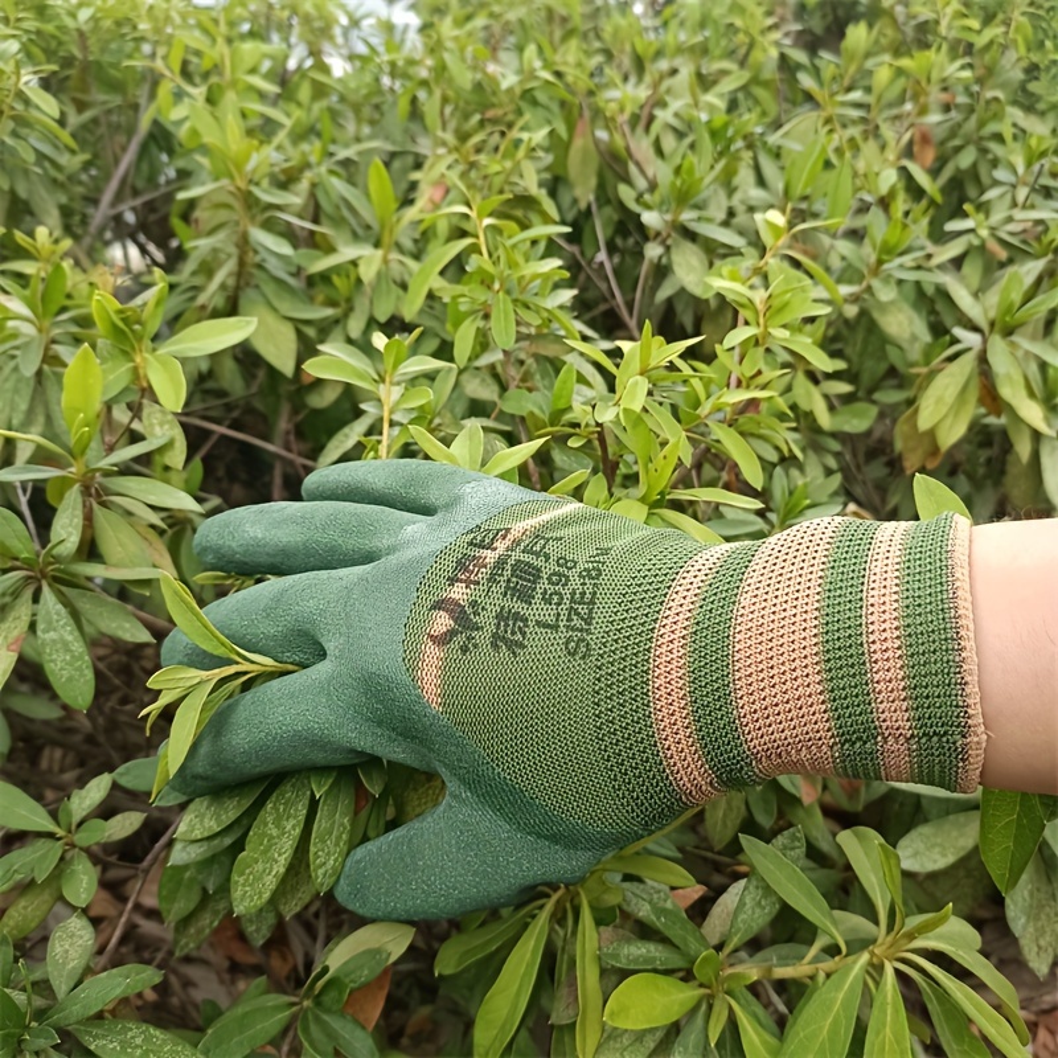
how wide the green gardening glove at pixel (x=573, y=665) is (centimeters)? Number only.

11

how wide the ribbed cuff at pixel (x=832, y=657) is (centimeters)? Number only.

7

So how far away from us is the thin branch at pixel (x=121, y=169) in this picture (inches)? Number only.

24

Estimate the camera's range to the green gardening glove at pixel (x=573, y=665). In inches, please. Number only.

14

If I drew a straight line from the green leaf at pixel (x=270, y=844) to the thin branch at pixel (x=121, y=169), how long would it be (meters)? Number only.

0.38

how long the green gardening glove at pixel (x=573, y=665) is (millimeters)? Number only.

225

